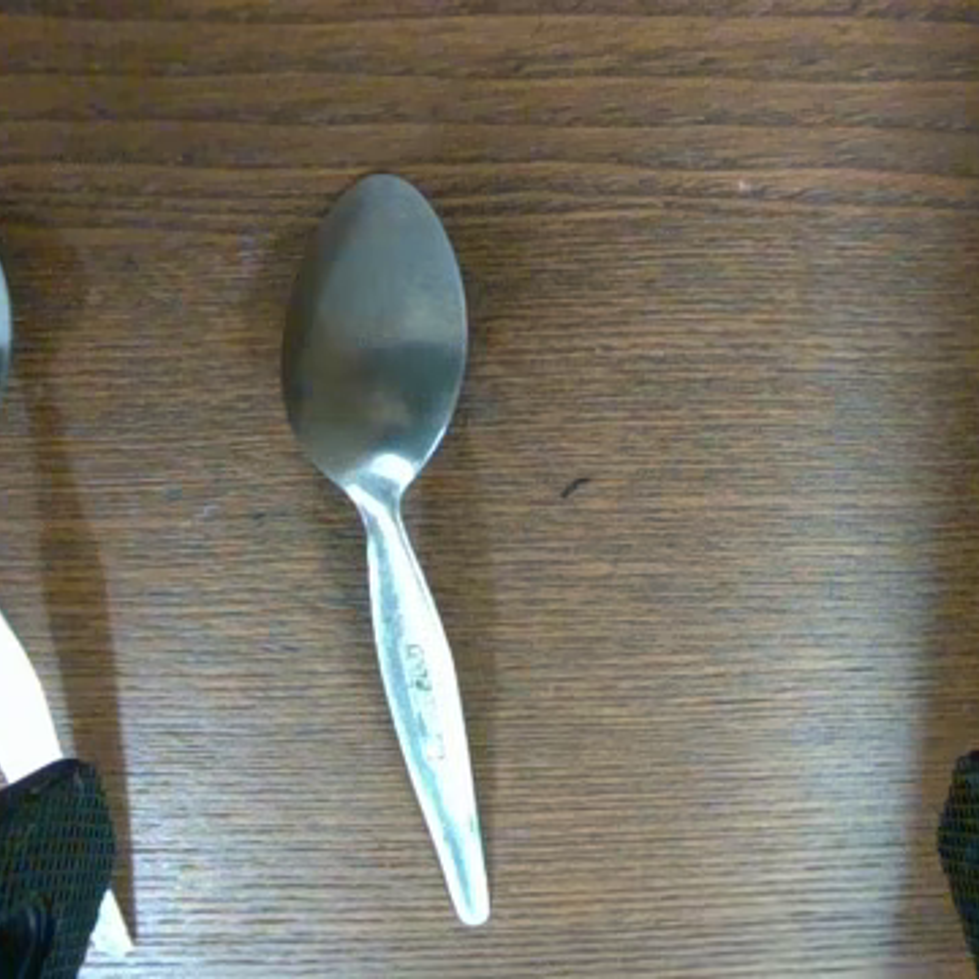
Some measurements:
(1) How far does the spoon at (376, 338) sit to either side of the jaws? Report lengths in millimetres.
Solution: left by 21
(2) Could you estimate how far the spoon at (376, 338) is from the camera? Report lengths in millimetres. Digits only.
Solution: 123
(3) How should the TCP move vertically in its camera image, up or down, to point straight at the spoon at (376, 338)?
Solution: up
